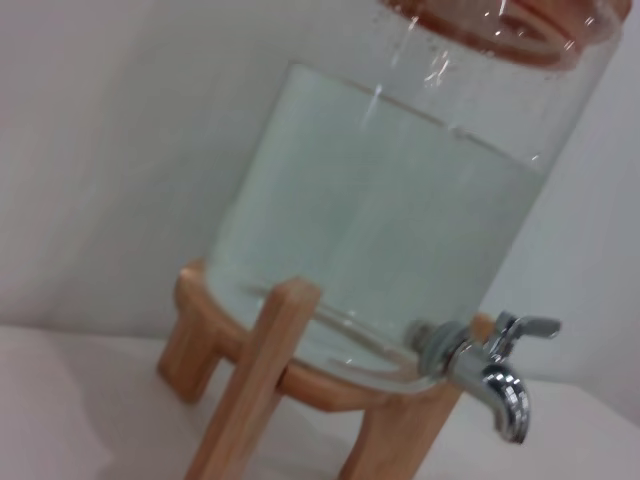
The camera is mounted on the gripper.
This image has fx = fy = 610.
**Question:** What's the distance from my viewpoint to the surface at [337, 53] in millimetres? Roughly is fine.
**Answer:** Approximately 274 mm.

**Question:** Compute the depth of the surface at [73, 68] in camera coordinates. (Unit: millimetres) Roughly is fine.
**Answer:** It's 357 mm away.

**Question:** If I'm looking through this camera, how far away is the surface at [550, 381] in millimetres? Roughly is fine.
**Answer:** Somewhere near 817 mm.

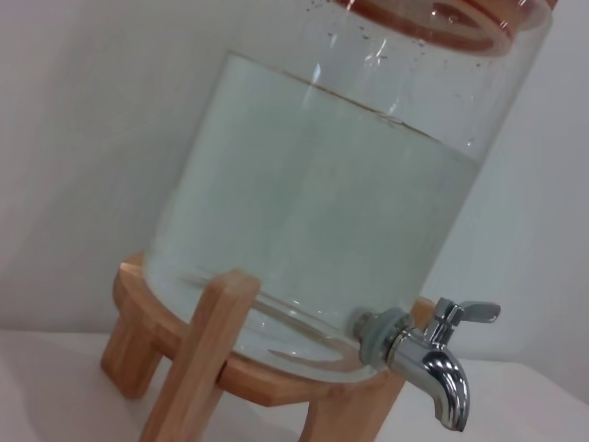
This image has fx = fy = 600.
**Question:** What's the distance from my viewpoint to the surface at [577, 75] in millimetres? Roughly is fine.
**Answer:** Approximately 646 mm.

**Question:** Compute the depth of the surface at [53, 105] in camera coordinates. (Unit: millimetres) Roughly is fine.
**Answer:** It's 370 mm away.

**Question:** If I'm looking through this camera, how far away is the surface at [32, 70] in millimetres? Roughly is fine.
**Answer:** Somewhere near 356 mm.

